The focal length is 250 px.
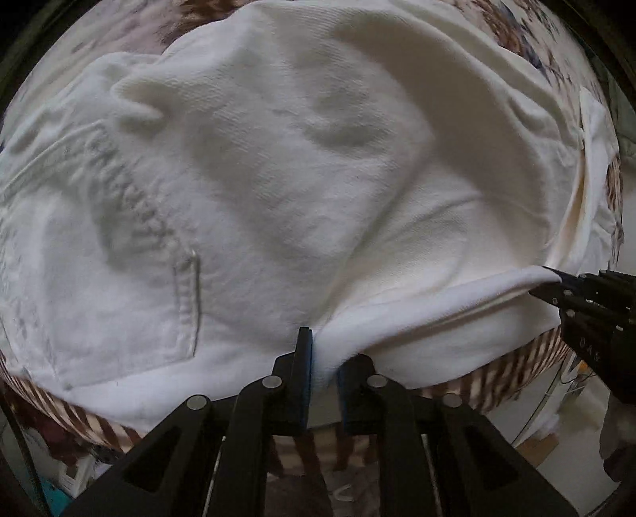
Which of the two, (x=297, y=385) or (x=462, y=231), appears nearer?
(x=297, y=385)

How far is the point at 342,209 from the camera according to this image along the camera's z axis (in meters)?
0.097

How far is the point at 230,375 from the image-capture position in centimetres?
11.2

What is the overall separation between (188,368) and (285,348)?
5.6 centimetres

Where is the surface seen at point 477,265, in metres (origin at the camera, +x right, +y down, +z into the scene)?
(0.089, -0.003, 0.116)

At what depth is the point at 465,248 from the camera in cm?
11.4

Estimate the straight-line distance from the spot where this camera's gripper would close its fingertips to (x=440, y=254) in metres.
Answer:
0.078

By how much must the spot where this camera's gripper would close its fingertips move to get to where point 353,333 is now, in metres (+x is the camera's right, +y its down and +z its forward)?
(0.016, -0.007, -0.023)

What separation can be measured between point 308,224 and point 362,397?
0.068 metres

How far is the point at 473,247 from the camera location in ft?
0.376

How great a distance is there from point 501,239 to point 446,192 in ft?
0.173

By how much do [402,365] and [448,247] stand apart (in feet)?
0.226

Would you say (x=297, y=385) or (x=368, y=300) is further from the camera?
(x=368, y=300)

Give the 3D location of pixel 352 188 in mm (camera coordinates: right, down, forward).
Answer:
(14, -34, 95)

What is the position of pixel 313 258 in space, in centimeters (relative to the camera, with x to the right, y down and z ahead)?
(-0.2, -0.6, 10.3)

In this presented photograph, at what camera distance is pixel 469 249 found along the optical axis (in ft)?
0.376

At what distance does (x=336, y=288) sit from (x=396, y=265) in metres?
0.030

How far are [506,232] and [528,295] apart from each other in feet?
0.146

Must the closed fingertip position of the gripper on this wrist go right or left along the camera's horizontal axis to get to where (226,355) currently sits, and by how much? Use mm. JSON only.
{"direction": "left", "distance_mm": 46}

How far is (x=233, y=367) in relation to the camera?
112 mm

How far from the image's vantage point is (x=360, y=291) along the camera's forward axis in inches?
4.43

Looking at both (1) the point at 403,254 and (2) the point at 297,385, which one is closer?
(2) the point at 297,385

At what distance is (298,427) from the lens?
2.55 inches

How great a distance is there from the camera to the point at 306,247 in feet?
0.332
